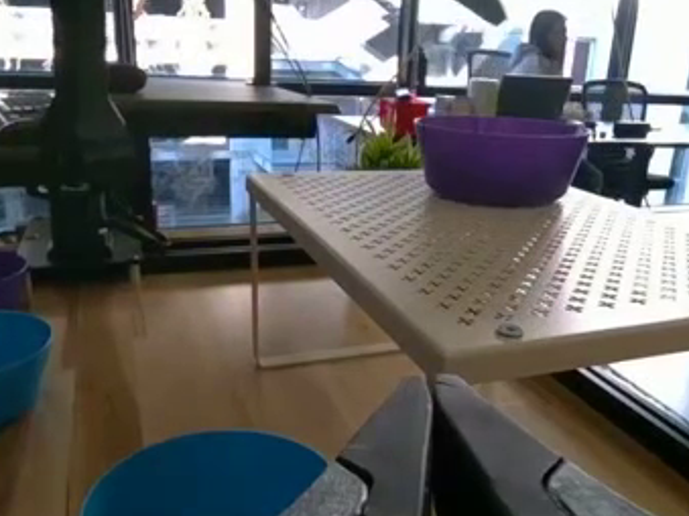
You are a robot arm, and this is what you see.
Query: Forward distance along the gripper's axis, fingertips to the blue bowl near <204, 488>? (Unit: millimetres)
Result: 190 millimetres.
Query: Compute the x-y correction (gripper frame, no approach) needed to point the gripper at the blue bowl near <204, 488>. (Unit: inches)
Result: Left by 3.9 inches, then down by 6.3 inches.
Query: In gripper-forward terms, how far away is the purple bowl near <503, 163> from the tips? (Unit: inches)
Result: 12.4 inches.
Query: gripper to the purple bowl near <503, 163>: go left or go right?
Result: Right.
